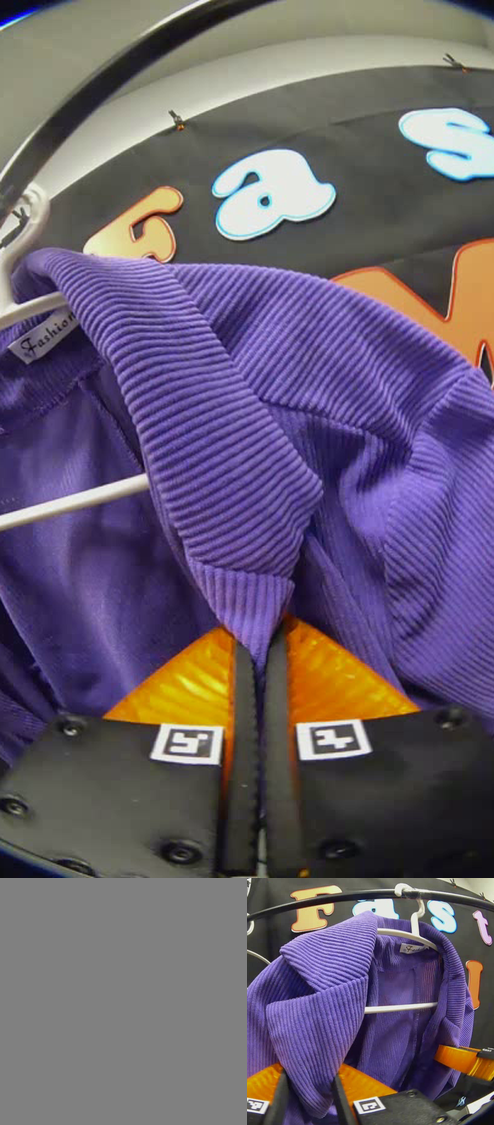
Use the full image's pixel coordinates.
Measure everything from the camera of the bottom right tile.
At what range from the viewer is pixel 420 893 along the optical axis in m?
0.169

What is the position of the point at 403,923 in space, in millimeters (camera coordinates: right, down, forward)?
(53, -113, 189)

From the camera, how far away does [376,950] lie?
17.1 centimetres

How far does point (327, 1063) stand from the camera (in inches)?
3.89

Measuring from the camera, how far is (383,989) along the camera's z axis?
0.634 ft

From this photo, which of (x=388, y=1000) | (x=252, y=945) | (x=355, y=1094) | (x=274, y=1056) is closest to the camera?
(x=355, y=1094)

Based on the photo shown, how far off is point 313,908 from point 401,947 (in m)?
0.664

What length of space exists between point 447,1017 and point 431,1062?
0.262 ft

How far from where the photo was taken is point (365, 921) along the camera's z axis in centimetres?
12.9

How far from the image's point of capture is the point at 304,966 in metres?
0.094

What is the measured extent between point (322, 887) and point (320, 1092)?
3.039 ft

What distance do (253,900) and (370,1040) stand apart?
101.6cm

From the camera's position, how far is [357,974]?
0.335ft

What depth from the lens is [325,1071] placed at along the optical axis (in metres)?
0.099

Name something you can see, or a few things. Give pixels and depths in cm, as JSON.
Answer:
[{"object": "purple ribbed jacket", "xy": [313, 1012], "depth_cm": 9.3}, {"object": "black rail", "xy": [342, 898], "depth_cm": 18.6}]

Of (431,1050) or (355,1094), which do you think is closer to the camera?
(355,1094)

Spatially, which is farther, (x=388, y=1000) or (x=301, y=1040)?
(x=388, y=1000)

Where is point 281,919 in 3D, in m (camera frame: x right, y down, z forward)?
(-0.408, -0.466, 0.594)
